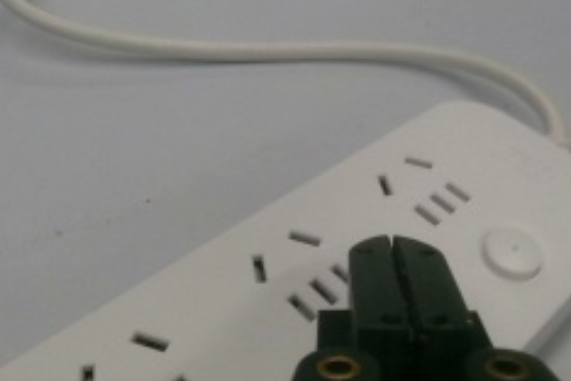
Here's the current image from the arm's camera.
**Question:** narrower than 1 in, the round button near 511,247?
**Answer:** yep

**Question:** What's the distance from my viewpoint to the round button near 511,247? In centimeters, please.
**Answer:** Depth: 12.9 cm.

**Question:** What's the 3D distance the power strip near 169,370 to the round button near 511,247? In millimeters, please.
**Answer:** Roughly 83 mm in a straight line.

